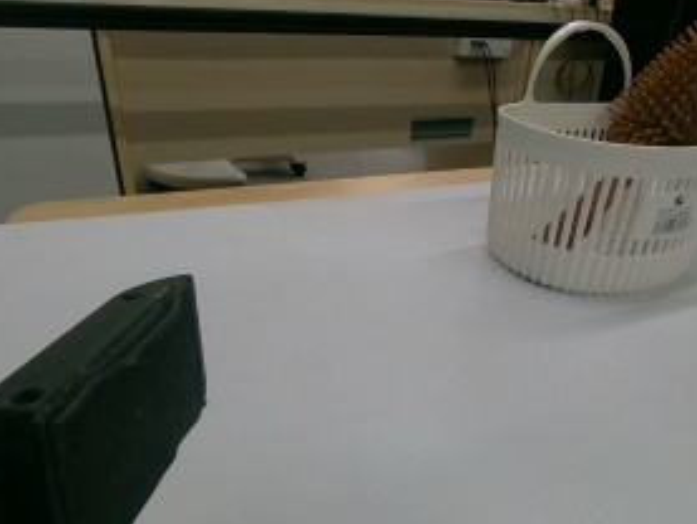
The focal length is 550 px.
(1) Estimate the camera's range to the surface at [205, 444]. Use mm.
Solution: 232 mm.
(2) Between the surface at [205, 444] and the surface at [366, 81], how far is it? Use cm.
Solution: 141.5 cm.
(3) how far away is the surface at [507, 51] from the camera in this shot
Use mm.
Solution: 1584 mm.
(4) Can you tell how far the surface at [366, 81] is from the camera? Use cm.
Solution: 152.0 cm.
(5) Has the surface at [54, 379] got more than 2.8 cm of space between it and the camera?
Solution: Yes.
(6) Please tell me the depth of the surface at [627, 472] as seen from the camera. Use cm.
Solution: 21.6 cm.
